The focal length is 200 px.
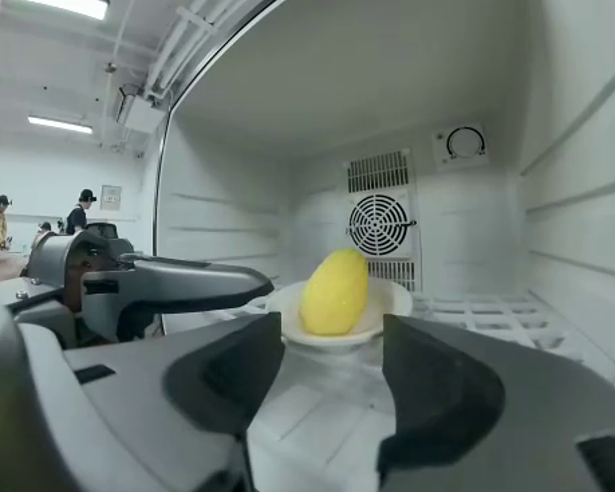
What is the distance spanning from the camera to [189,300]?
0.09 m

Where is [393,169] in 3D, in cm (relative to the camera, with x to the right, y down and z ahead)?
(11.2, -9.8, 23.7)

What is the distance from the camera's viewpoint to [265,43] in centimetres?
11.3

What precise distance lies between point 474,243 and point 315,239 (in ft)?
0.73

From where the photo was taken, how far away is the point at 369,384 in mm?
272

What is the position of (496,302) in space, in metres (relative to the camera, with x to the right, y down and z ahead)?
(0.192, 0.067, 0.160)

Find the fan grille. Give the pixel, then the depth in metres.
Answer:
[379,225], 0.249 metres

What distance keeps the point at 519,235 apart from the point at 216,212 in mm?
364

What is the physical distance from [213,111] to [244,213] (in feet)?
0.48

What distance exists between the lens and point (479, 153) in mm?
169

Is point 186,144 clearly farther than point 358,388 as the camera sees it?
No

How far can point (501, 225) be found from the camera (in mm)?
165

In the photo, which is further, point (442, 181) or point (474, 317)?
point (442, 181)

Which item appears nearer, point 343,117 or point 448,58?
point 448,58

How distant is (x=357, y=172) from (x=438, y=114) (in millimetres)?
133

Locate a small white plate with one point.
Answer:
[399, 299]

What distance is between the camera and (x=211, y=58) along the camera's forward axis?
0.436ft

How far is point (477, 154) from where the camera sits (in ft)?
0.56

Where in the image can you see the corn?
(335, 291)

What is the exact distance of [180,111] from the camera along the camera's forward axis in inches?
7.77
